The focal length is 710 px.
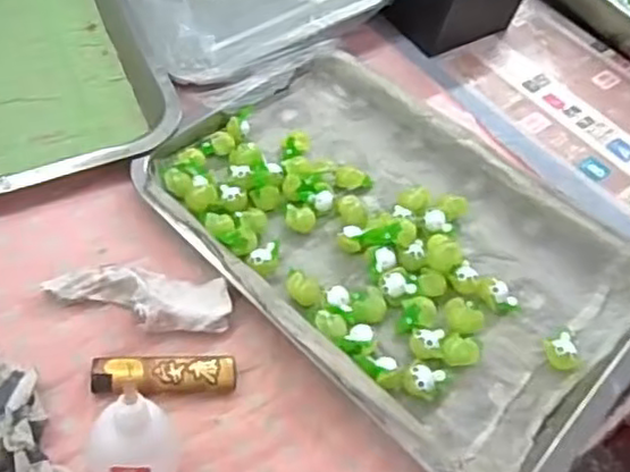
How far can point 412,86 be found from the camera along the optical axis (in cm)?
57.5

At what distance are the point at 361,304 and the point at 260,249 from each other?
0.070m

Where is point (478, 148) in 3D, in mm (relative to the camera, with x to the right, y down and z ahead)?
(113, -65, 523)

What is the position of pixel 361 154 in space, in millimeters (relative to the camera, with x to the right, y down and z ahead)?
(32, -61, 526)

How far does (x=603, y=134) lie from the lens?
591mm

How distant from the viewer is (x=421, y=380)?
0.419 metres

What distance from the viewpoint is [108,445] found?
0.332 meters

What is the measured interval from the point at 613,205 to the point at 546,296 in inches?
4.17

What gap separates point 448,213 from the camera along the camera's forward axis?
0.497m

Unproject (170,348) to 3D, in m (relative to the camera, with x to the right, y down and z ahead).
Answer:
(-0.086, 0.065, 0.417)

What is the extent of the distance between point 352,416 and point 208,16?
1.146 ft

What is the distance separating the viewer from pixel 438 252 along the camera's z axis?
461 millimetres

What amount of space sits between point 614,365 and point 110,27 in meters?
0.429

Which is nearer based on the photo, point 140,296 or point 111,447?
point 111,447

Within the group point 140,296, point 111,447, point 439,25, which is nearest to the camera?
point 111,447

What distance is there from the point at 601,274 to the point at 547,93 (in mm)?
179

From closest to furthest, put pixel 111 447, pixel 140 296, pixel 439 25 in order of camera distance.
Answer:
1. pixel 111 447
2. pixel 140 296
3. pixel 439 25

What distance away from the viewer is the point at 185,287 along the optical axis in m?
0.439

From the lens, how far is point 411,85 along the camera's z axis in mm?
575

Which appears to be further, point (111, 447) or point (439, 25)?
point (439, 25)

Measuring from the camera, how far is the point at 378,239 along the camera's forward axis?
0.467m

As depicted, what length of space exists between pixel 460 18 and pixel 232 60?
0.191 metres
